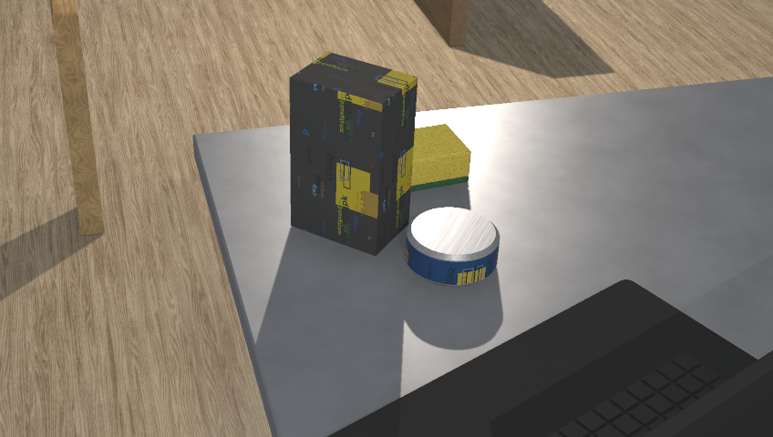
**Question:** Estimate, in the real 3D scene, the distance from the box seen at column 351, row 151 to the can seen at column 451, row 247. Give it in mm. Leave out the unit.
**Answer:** 123

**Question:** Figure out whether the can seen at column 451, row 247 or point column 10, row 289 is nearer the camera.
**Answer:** can seen at column 451, row 247

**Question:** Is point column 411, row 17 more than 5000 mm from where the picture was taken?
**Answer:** no

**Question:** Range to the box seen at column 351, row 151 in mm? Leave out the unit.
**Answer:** 976

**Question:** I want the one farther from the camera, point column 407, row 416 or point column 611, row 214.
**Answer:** point column 611, row 214

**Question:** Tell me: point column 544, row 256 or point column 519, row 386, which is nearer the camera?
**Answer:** point column 519, row 386

